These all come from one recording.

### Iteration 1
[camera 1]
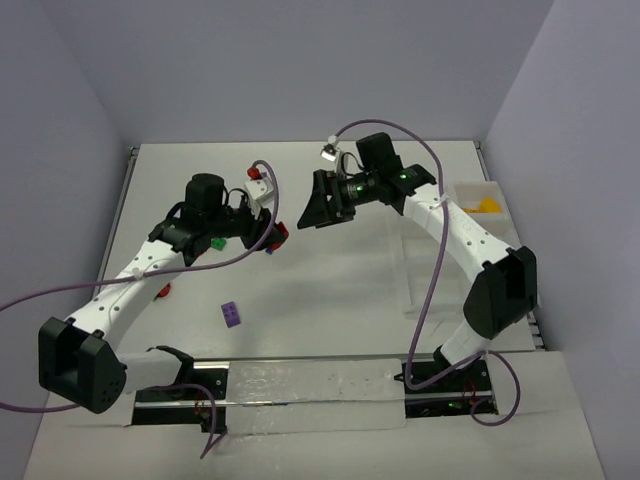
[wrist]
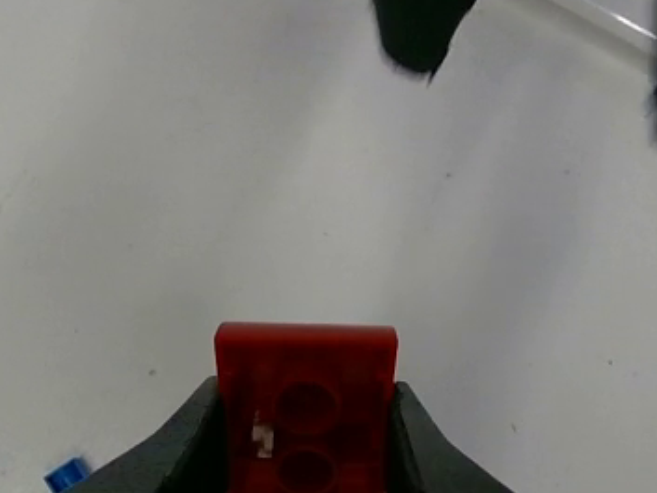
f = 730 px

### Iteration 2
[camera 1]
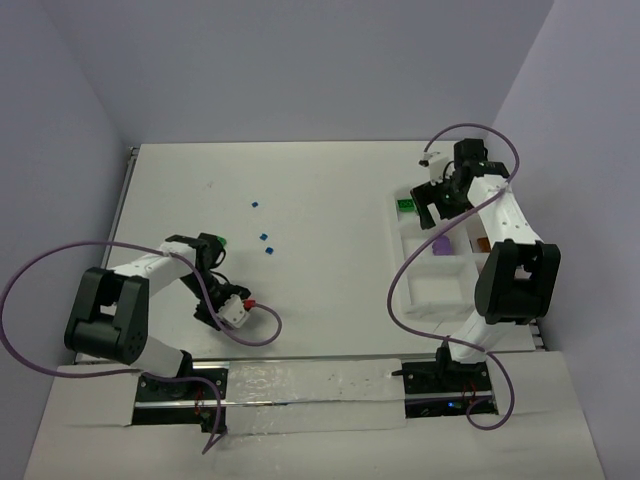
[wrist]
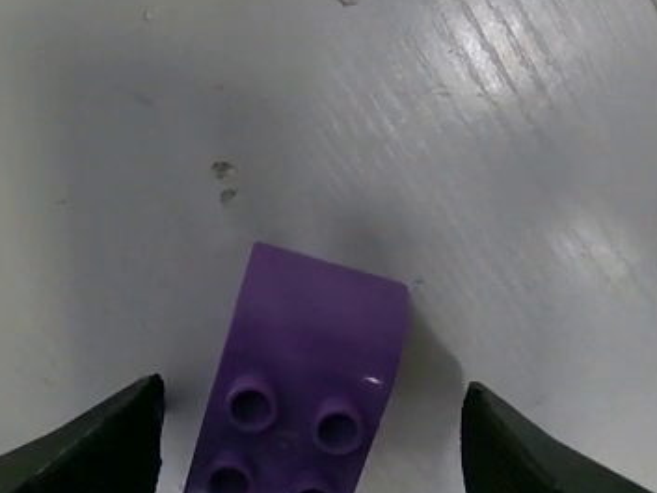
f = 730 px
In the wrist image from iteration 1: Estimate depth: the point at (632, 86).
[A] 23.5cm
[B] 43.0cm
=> B
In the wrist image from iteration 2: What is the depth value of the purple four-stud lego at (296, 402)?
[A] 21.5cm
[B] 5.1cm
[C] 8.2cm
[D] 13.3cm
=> D
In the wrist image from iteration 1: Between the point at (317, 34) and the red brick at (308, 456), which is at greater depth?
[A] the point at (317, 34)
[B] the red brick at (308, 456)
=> A
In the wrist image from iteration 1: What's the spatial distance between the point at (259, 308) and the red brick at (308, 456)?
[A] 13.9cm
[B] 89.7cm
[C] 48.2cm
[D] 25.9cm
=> D
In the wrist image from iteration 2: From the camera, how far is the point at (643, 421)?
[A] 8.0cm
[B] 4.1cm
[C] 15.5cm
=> C
